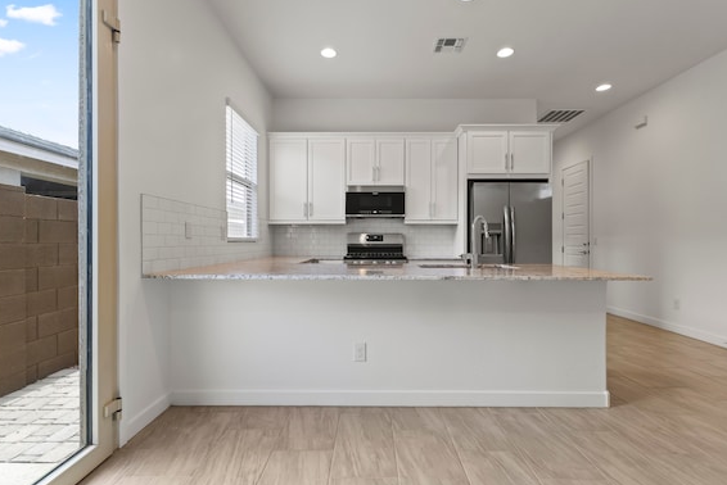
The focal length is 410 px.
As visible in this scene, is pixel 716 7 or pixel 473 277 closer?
pixel 473 277

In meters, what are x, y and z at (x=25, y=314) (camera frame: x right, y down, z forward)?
(-1.46, 0.31, 1.81)

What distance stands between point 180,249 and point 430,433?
190 cm

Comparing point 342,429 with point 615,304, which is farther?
point 615,304

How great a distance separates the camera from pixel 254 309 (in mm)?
2606

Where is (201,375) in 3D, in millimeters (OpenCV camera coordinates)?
(-1026, 842, 2613)

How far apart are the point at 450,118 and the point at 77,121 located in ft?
13.4

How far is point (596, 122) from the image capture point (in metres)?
6.12

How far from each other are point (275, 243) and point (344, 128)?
164 centimetres

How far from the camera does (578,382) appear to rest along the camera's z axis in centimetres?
254

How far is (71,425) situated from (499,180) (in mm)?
4241

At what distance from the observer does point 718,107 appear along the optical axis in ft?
13.2

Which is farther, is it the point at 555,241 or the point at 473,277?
the point at 555,241

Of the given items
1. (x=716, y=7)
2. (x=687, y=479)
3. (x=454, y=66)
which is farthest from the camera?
(x=454, y=66)

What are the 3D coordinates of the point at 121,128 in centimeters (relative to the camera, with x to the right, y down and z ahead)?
(-120, -56, 208)

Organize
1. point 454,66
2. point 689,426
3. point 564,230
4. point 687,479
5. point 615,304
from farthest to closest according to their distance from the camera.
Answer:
point 564,230 > point 615,304 > point 454,66 > point 689,426 > point 687,479

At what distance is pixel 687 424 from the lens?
2.28m

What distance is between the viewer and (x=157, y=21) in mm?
2431

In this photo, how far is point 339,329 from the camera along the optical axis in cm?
260

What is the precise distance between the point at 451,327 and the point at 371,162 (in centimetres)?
270

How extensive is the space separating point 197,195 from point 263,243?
1.74 m

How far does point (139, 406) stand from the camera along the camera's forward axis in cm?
225

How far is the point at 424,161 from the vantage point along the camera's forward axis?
481 centimetres
